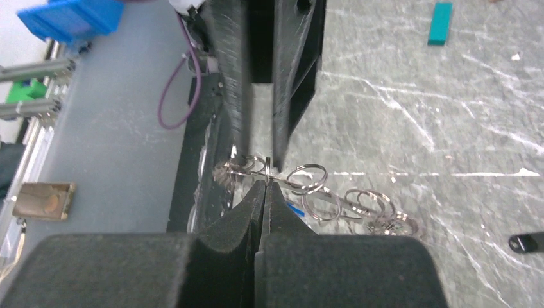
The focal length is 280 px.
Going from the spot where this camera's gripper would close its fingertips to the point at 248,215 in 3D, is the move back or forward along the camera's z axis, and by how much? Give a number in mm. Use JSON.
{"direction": "back", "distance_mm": 55}

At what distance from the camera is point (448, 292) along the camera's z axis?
1.139 ft

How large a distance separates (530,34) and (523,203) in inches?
10.22

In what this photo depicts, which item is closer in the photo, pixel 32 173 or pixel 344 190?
pixel 344 190

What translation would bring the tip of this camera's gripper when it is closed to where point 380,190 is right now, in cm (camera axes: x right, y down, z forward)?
(15.8, 3.8, 26.1)

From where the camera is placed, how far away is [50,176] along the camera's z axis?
62.4cm

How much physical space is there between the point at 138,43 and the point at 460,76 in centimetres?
69.0

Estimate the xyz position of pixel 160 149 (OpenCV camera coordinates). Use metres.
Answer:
(-0.231, -0.007, 0.551)

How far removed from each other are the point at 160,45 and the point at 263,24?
57.8 centimetres

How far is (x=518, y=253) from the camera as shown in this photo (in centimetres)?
33.9

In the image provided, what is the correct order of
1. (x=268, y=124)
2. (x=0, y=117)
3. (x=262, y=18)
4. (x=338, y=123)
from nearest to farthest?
1. (x=262, y=18)
2. (x=338, y=123)
3. (x=268, y=124)
4. (x=0, y=117)

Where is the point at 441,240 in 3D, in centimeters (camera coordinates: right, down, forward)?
(21.9, 11.6, 36.7)

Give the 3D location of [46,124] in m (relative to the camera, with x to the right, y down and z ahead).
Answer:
(-0.577, -0.070, 0.689)

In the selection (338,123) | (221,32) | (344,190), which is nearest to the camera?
(221,32)

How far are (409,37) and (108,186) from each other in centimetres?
63.5

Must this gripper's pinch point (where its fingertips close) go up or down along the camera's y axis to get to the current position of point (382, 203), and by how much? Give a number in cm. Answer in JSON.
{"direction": "down", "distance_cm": 5.4}

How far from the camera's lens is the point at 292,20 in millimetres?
136

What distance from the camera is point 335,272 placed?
0.031 metres

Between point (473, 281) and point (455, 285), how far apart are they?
21mm

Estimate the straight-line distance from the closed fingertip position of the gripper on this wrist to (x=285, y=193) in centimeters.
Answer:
30.0

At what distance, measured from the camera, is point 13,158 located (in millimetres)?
794

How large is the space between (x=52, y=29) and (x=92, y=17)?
0.146 meters

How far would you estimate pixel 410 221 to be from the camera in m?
0.385

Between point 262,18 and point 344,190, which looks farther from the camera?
point 344,190

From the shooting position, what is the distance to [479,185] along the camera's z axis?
1.227ft

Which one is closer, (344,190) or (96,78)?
(344,190)

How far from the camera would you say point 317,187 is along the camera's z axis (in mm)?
428
